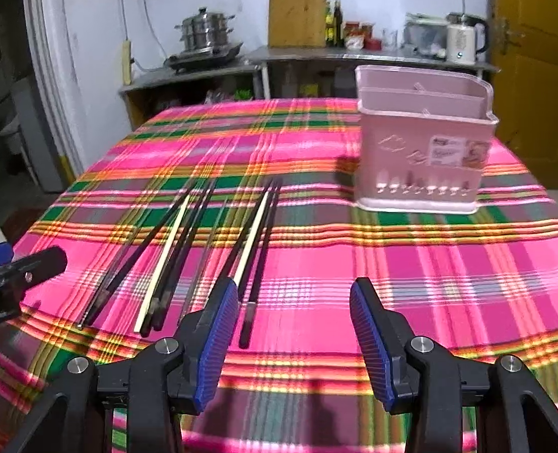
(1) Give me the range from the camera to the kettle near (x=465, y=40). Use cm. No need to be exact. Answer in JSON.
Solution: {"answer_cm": 99}
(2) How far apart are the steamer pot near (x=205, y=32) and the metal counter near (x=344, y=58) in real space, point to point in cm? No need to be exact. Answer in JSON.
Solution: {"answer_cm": 69}
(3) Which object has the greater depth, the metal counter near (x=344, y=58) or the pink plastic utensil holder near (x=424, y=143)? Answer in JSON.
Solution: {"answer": "metal counter"}
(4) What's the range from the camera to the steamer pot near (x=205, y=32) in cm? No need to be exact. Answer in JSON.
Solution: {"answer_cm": 127}
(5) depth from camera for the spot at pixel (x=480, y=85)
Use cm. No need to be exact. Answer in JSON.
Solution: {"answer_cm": 27}
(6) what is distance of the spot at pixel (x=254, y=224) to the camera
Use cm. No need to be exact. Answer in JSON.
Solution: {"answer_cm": 33}
